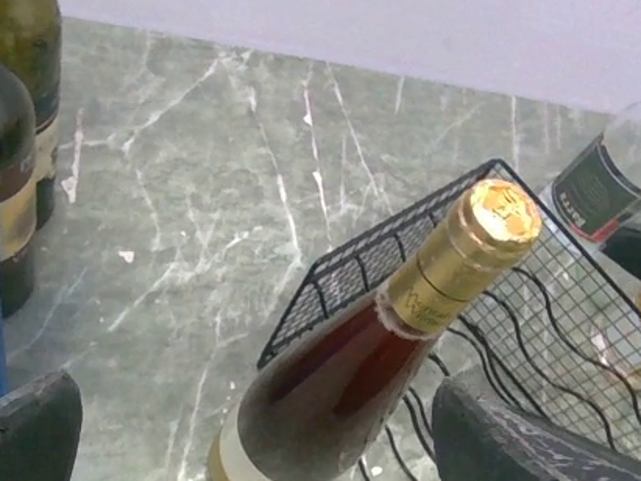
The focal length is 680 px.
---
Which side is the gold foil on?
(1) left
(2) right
(2)
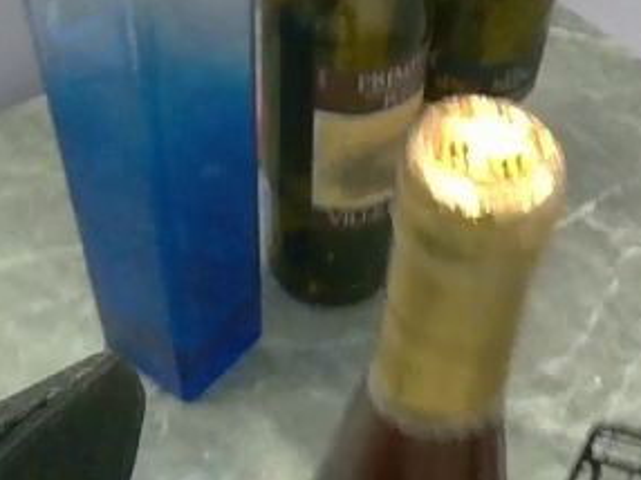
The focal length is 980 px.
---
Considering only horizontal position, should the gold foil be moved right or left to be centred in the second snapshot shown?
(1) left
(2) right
(1)
